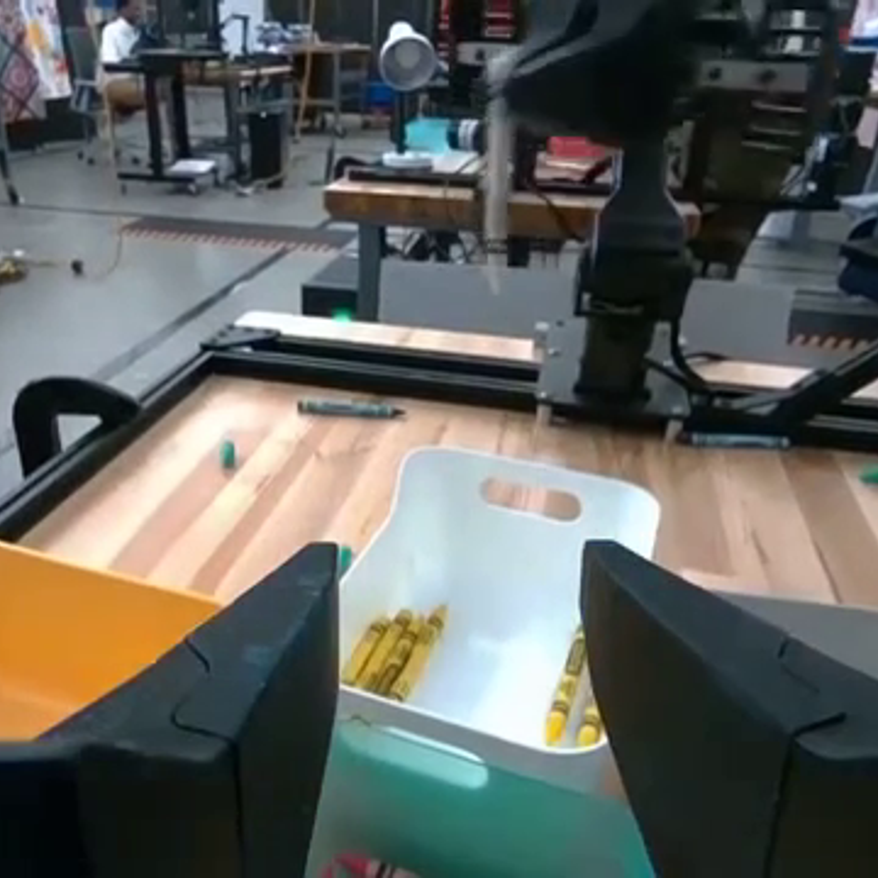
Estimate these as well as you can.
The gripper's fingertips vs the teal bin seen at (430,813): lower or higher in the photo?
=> The gripper's fingertips are higher in the photo.
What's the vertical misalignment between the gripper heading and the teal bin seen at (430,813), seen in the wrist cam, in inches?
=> The teal bin seen at (430,813) is 6.9 in down.
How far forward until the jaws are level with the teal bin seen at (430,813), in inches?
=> 5.3 in in the pointing direction.
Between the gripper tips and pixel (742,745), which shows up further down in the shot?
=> In the shot, pixel (742,745) appears further down.
